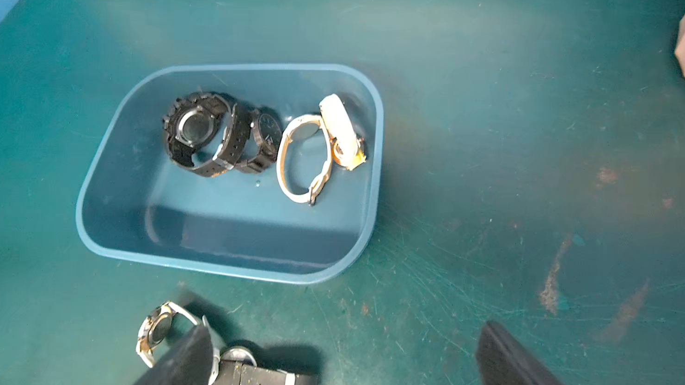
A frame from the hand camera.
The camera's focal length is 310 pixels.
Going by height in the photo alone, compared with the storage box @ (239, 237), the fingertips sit lower.
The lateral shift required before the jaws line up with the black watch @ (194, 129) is 140 mm left.
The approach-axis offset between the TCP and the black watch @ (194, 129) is 227 mm.
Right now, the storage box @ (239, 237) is 213 mm from the gripper tips.
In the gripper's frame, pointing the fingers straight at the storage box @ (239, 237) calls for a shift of 91 mm left and 89 mm down.
